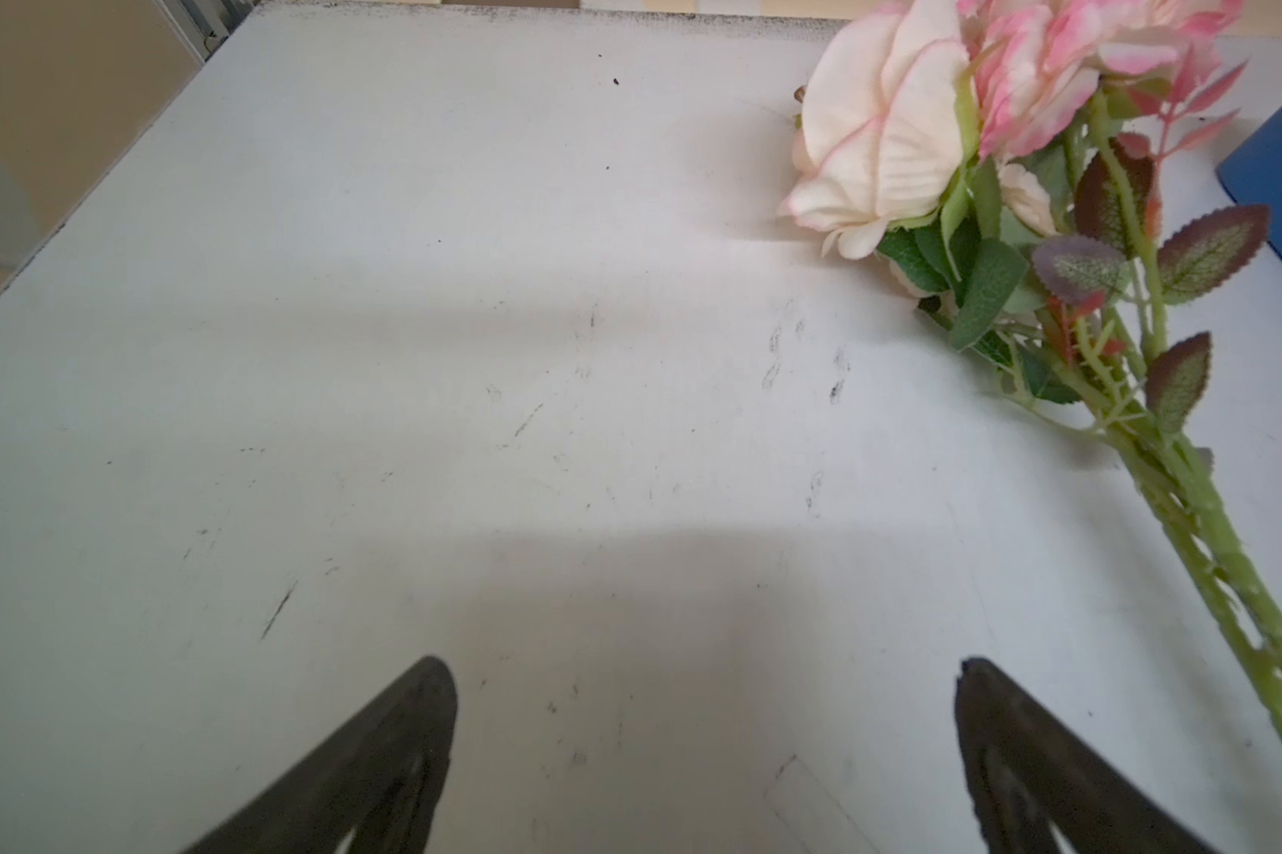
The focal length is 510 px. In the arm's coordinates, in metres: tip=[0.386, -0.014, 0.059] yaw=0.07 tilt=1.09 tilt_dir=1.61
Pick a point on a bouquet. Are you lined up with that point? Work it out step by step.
Bouquet: at (974, 164)
Going straight down, the gripper lands at: (695, 716)
Offset right in the image ≈ 0.088 m
Offset up in the image ≈ 0.143 m
Image right, in the arm's axes = (cos(yaw), sin(yaw)) = (cos(0.07), sin(0.07)) = (0.998, 0.070)
Image up, in the arm's axes = (-sin(yaw), cos(yaw)) = (-0.070, 0.998)
Move = offset right × image right + offset up × image up = 0.088 × (0.998, 0.070) + 0.143 × (-0.070, 0.998) = (0.078, 0.149) m
New position = tip + move = (0.386, -0.014) + (0.078, 0.149) = (0.464, 0.135) m
Length of the move = √(0.078² + 0.149²) = 0.168 m
Lined up (within 0.02 m)? 0.168 ≥ 0.02, so no
